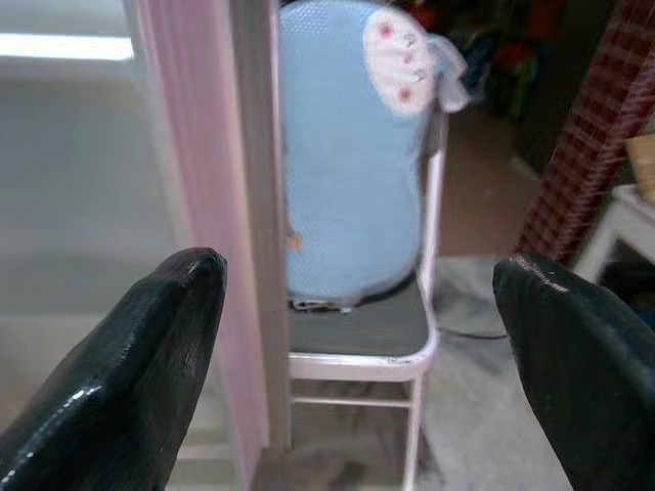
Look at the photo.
Could you check if point column 572, row 203 is closer to the camera than 3 m? Answer yes or no.
Yes.

What is the direct line distance between the blue cushion located at column 344, row 174 and the point located at column 358, row 337?
Approximately 0.245 m.

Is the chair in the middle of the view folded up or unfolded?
The chair is unfolded.

does point column 357, row 42 exceed 1 m in distance from the camera
Answer yes or no.
No.

Does point column 114, row 339 appear closer to the camera than the blue cushion located at column 344, row 174 in this picture? Answer yes or no.
Yes.

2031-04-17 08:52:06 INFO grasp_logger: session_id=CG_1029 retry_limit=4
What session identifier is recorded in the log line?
CG_1029

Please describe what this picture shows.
Two black gripper fingers frame a light blue padded item with a smiling face on it, resting on a metal-framed chair beside a pink-edged panel.

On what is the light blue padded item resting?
The seat of a chair.

